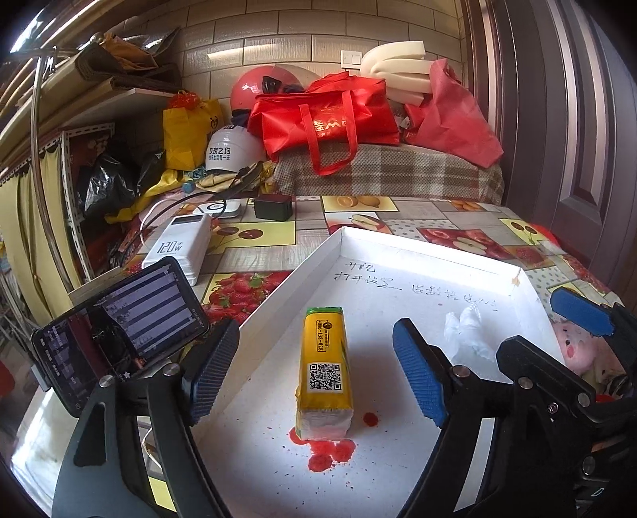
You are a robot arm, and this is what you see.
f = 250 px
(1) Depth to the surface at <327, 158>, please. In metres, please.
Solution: 0.608 meters.
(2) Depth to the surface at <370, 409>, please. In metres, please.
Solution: 0.142 meters.
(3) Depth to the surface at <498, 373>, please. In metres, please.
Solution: 0.146 meters.
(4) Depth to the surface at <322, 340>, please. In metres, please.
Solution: 0.131 meters.
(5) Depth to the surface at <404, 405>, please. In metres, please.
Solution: 0.142 meters.
